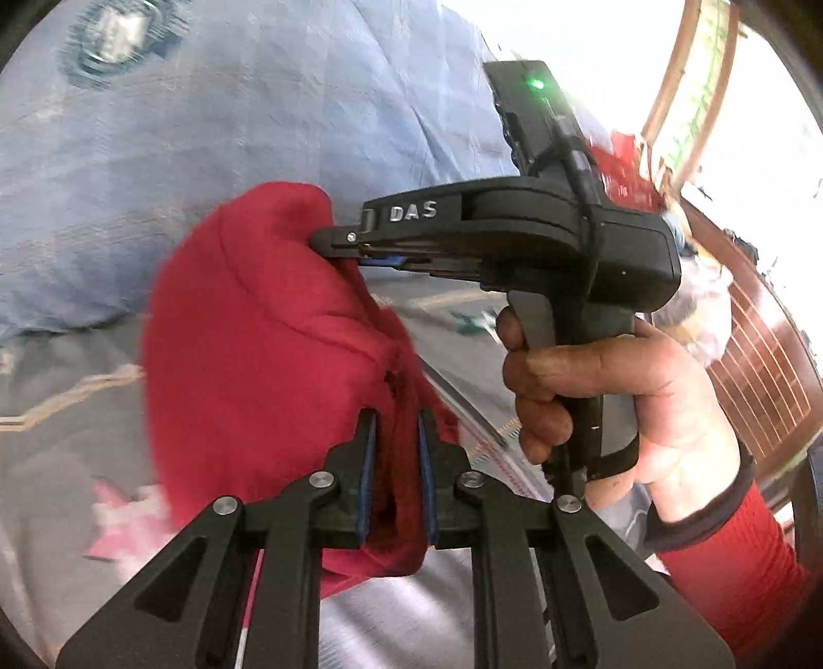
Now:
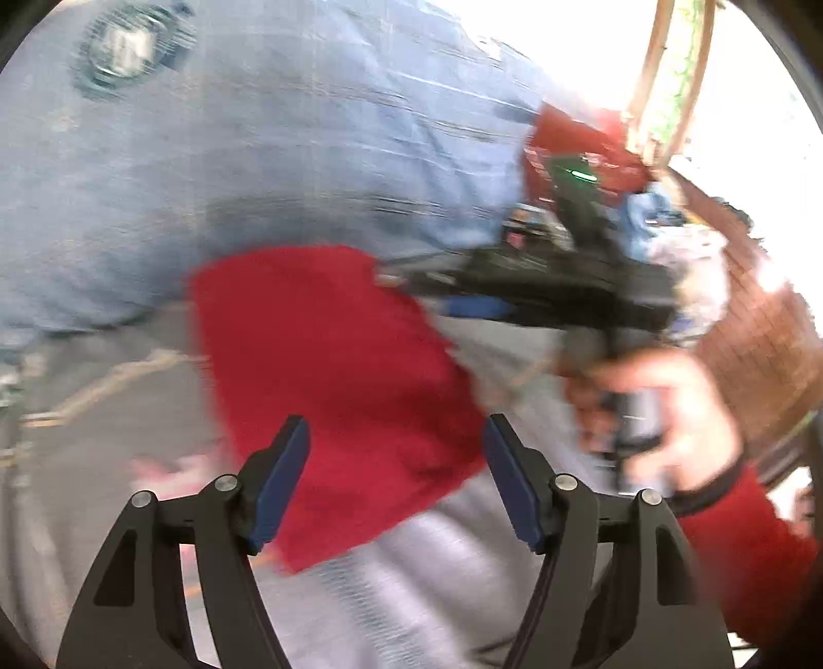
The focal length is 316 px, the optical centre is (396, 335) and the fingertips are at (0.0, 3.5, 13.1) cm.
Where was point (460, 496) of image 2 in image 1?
[436, 559]
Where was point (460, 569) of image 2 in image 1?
[423, 628]
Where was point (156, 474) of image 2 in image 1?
[114, 500]
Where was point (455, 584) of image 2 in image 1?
[417, 643]
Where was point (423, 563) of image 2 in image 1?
[384, 619]
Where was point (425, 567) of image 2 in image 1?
[385, 623]
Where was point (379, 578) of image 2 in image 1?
[337, 632]
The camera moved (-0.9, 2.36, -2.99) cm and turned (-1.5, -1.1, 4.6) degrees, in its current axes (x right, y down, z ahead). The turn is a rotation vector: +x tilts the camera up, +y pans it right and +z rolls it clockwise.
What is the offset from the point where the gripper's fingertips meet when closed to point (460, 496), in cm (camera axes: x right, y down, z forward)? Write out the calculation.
Match in image 1: (436, 559)
Lens distortion: too large to triangulate
Depth ≈ 21.4 cm
Right of the camera ≈ 4.8 cm
Down from the camera ≈ 12.2 cm
Offset = (right, down, depth) − fingertips = (4.8, 12.2, 21.4) − (0.0, 3.5, 13.1) = (4.8, 8.7, 8.3) cm
Between the fingers? no
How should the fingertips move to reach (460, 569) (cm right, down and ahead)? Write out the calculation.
Match in image 1: (423, 628)
Lens distortion: too large to triangulate
Depth ≈ 17.5 cm
Right of the camera ≈ 4.5 cm
Down from the camera ≈ 16.5 cm
Offset = (right, down, depth) − fingertips = (4.5, 16.5, 17.5) − (0.0, 3.5, 13.1) = (4.5, 13.0, 4.4) cm
Between the fingers? no
